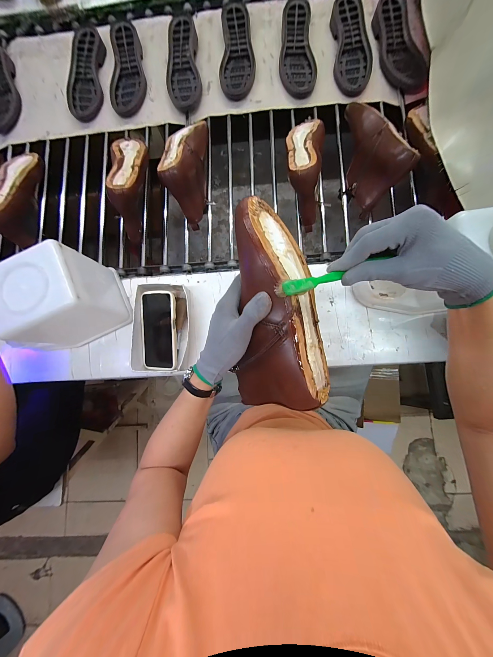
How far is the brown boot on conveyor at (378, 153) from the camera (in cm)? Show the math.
Edges: (364, 103), (364, 217)
Real span ≈ 26.3 cm
Span in pixels = 217 − 103 = 114 px
Focal length ≈ 220 px
Depth = focal length × real span ÷ span in pixels = 220 × 26.3 ÷ 114 = 50.8 cm
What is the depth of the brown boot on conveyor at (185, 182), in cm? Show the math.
Edges: (197, 122), (195, 230)
Real span ≈ 26.5 cm
Span in pixels = √((197 − 195)² + (230 − 122)²) = 108 px
Depth = focal length × real span ÷ span in pixels = 220 × 26.5 ÷ 108 = 54.0 cm
